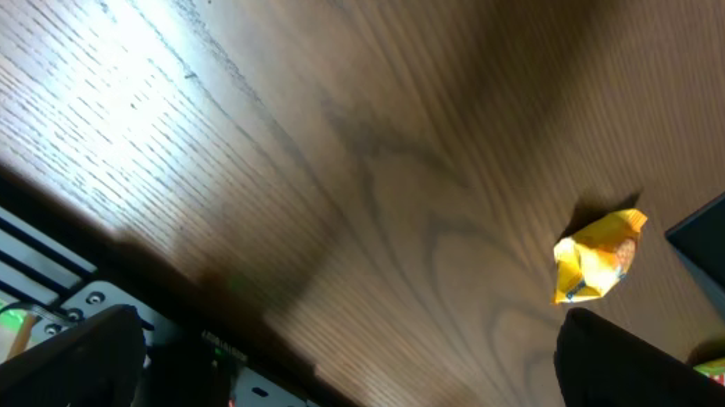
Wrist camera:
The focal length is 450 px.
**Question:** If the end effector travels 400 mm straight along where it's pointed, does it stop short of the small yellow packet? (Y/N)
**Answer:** N

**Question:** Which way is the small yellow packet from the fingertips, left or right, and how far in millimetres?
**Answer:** right by 182 mm

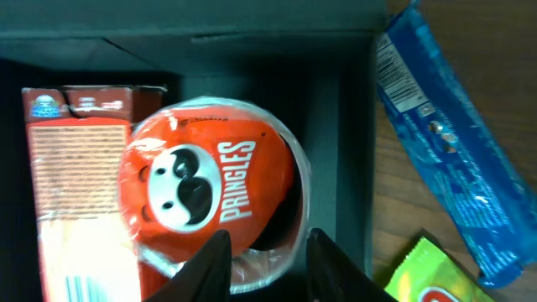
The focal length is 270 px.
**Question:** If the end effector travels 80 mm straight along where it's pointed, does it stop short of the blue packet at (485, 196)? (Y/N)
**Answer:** N

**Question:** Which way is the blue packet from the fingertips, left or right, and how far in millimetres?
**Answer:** right by 122 mm

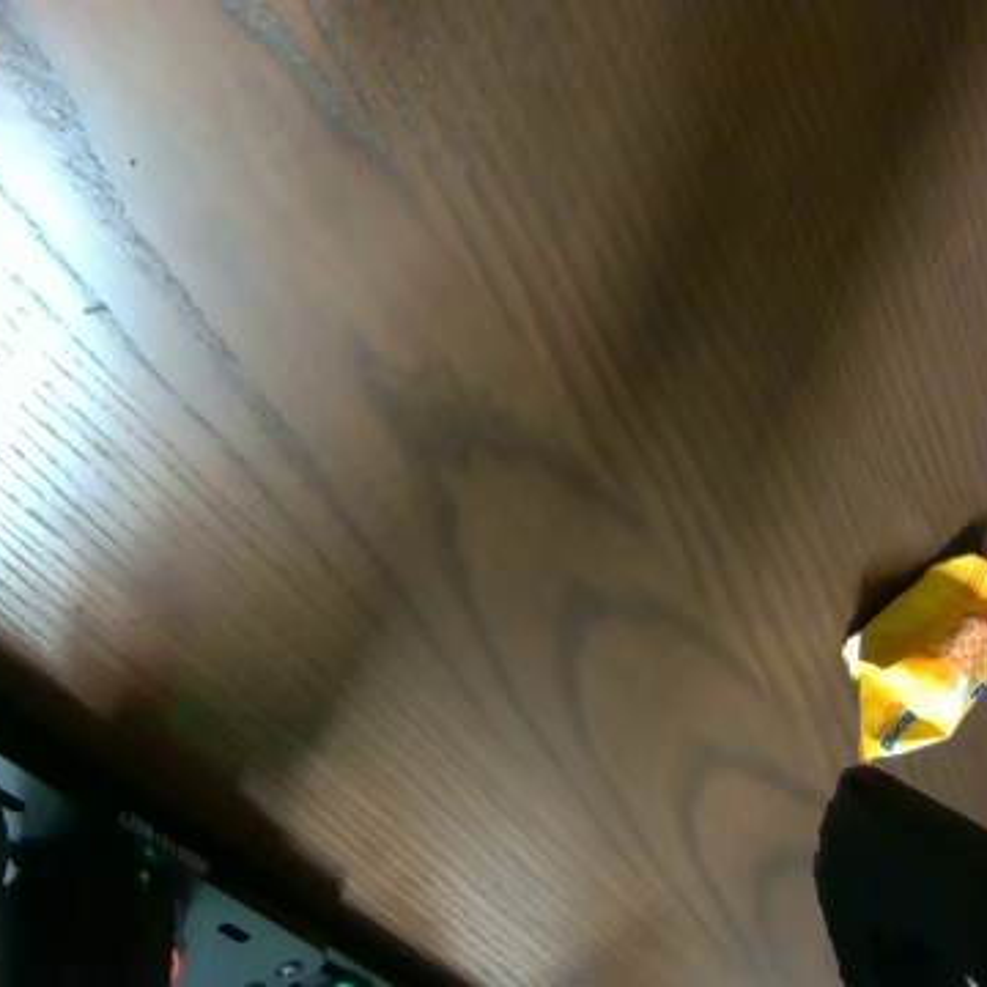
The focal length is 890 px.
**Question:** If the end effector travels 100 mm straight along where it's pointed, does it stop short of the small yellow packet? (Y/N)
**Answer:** Y

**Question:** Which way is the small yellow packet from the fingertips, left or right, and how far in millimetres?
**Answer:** right by 183 mm

